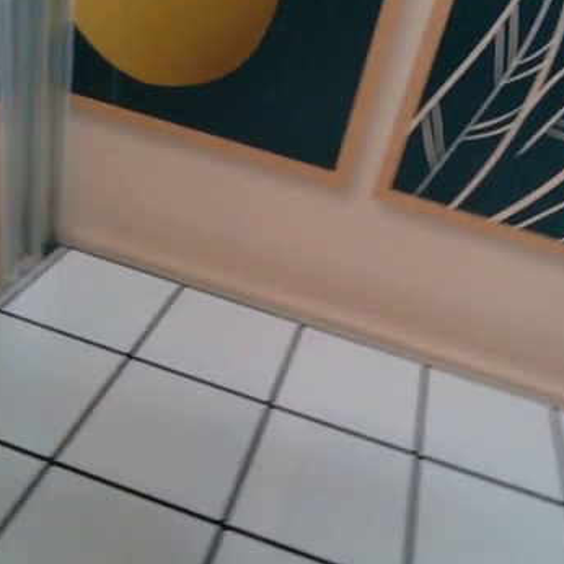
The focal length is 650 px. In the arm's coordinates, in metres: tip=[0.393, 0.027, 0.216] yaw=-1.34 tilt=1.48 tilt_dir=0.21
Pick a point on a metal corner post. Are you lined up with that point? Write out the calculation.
Metal corner post: pixel (31, 80)
Where the gripper would land, going straight down: below the image
Offset right in the image: about -0.167 m
Offset up in the image: about 0.409 m
Image right, in the arm's axes = (cos(yaw), sin(yaw)) = (cos(-1.34), sin(-1.34)) = (0.229, -0.973)
Image up, in the arm's axes = (-sin(yaw), cos(yaw)) = (0.973, 0.229)
Move = offset right * image right + offset up * image up = -0.167 * (0.229, -0.973) + 0.409 * (0.973, 0.229) = (0.360, 0.256) m
Target = tip + move = (0.393, 0.027) + (0.360, 0.256) = (0.753, 0.283) m
Distance to move = sqrt(0.360^2 + 0.256^2) = 0.442 m
Lined up (within 0.02 m)? 0.442 >= 0.02, so no
